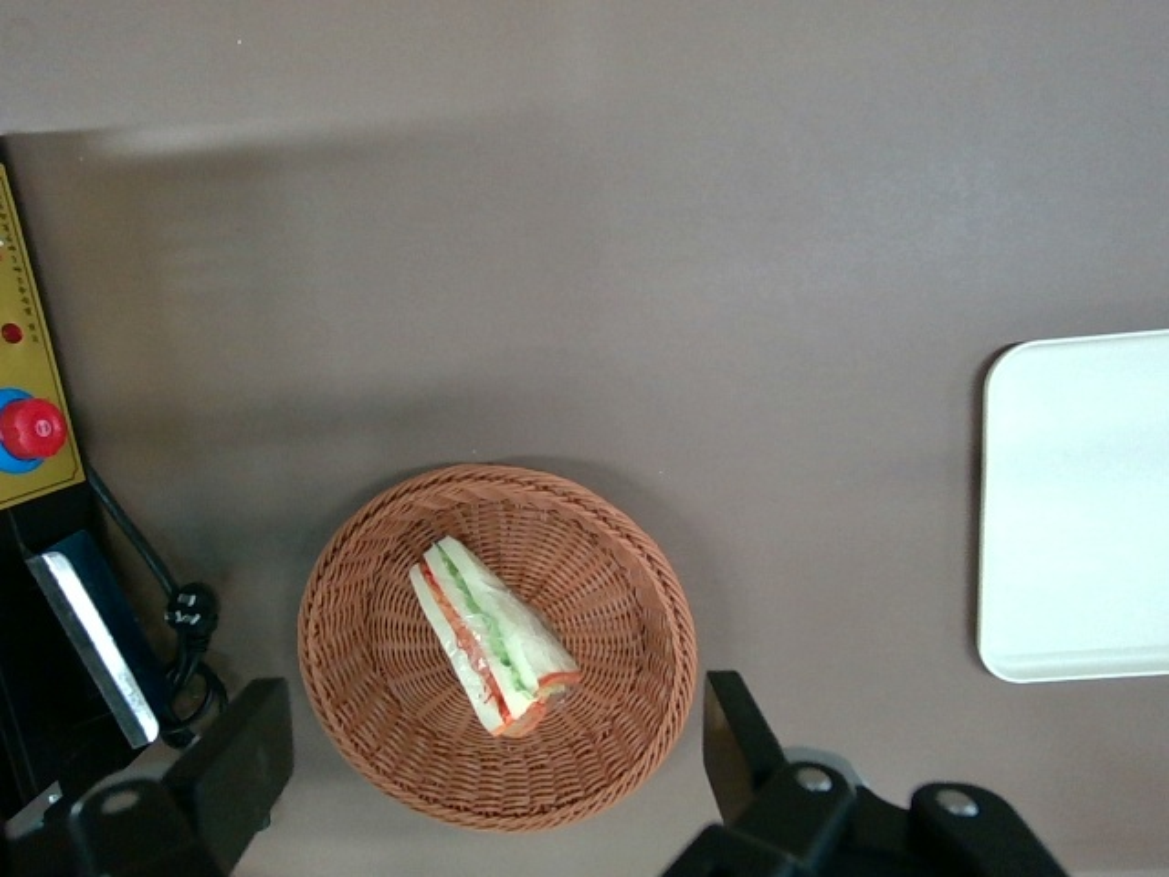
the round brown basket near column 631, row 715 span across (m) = 0.295
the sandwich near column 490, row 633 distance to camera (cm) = 47.6
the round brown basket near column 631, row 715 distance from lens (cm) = 55.9
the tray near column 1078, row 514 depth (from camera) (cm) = 52.9
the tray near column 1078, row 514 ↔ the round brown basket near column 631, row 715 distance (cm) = 37.3
